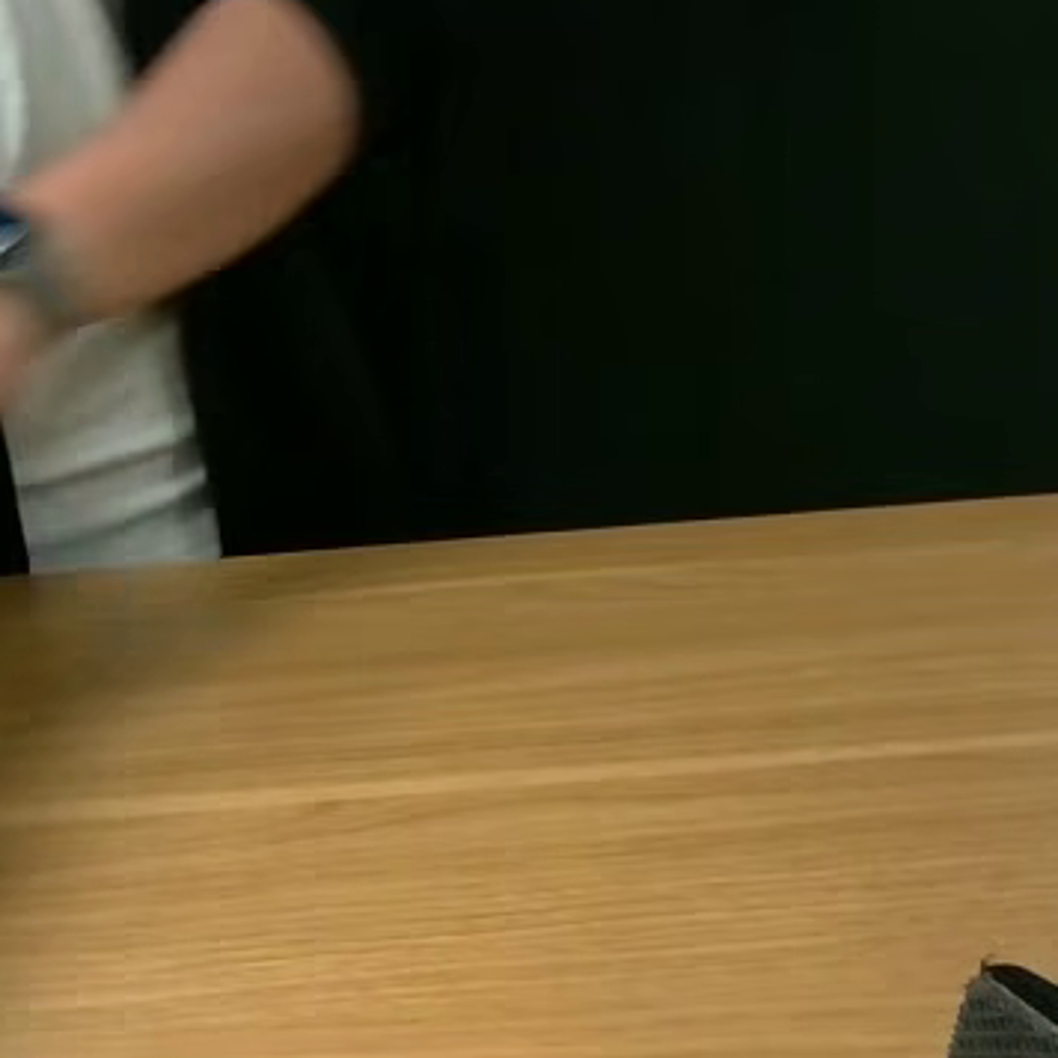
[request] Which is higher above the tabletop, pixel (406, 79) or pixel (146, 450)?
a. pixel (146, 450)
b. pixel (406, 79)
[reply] b
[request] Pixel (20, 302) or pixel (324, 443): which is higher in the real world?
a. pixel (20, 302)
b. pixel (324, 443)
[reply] a
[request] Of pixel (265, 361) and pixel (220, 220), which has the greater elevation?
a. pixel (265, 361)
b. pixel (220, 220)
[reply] b
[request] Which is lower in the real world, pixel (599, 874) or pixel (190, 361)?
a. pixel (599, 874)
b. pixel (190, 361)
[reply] a
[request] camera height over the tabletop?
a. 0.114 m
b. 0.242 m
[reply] b
